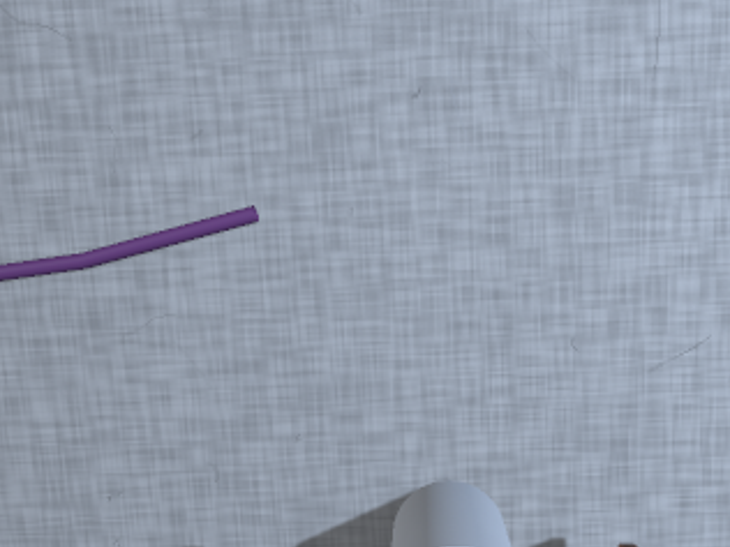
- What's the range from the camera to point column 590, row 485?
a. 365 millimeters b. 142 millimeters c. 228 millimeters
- b.
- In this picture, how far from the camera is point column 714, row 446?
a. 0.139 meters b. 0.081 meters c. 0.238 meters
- a.
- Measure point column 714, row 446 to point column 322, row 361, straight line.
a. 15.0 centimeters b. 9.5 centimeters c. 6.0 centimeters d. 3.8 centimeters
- b.
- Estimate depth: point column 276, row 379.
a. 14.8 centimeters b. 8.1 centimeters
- a.
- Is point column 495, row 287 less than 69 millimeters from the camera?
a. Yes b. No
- b.
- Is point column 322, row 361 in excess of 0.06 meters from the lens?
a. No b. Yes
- b.
